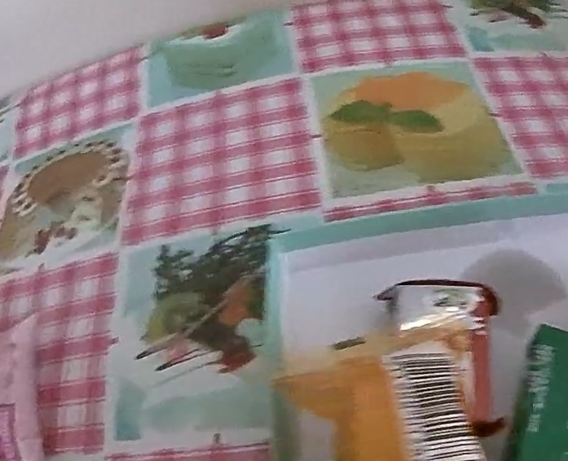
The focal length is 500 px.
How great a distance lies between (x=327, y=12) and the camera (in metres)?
0.380

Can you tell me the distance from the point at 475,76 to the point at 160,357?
0.905 ft

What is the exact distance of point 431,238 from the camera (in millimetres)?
240

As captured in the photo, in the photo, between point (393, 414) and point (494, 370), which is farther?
point (494, 370)

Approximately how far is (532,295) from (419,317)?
6.9cm

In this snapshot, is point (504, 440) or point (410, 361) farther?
point (504, 440)

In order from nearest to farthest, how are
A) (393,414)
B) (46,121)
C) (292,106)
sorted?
(393,414) < (292,106) < (46,121)

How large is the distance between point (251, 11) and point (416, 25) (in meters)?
0.149

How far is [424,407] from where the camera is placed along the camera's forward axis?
0.435ft

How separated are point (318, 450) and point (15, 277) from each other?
234mm

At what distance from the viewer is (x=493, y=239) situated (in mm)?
241

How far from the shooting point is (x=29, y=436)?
20.9 cm

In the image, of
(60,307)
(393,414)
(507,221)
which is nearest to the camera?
(393,414)

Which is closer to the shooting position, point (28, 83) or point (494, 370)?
point (494, 370)

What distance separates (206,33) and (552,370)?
1.153 ft

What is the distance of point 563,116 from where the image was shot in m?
0.295

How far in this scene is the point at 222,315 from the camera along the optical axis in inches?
9.94

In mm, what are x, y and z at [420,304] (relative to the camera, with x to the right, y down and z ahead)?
(57, 29, 202)

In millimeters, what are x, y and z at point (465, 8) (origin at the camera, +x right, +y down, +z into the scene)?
(143, -190, 365)

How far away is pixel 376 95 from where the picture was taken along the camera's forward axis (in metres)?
0.329

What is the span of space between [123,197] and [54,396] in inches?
5.40

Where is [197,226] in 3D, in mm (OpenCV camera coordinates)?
(-50, -3, 290)

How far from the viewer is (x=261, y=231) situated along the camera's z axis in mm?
279
